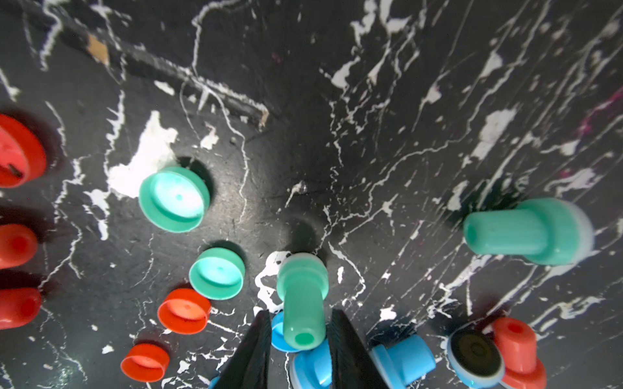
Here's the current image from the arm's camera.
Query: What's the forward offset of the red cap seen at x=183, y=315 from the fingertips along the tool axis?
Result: 2.2 centimeters
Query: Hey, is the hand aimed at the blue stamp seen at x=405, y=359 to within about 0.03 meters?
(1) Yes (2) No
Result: 2
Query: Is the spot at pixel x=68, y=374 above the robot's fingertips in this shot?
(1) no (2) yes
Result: 1
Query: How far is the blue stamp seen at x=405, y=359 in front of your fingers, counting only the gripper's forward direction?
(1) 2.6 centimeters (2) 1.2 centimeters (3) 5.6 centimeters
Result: 2
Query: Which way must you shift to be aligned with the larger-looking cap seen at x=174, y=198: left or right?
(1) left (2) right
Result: 1
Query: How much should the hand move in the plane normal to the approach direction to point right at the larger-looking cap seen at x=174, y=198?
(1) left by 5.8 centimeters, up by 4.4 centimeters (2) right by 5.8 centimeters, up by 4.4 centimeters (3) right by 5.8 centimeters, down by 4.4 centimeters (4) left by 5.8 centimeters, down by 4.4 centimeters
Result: 1
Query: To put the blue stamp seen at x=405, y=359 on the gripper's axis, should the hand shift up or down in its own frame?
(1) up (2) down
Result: 2
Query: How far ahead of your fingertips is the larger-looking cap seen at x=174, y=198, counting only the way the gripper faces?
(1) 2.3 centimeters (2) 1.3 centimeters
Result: 1
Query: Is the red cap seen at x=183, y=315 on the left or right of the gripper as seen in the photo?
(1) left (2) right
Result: 1
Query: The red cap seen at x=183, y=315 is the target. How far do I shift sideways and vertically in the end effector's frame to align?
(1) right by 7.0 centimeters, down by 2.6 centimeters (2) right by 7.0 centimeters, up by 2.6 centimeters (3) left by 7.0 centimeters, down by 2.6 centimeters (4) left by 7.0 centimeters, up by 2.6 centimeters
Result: 3
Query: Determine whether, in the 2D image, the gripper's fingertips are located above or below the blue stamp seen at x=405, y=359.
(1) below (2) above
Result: 2
